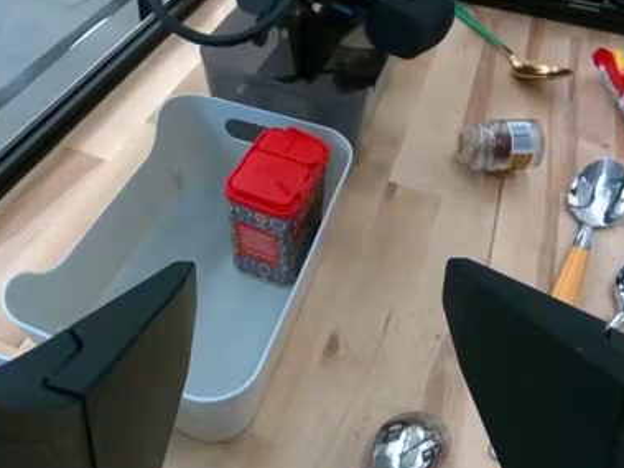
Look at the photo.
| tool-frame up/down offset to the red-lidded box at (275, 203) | 5.6 cm down |
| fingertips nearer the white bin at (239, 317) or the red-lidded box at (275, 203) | The red-lidded box |
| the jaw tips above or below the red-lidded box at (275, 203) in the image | Below |
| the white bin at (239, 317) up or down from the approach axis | Down |
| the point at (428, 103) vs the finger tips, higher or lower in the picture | Higher |
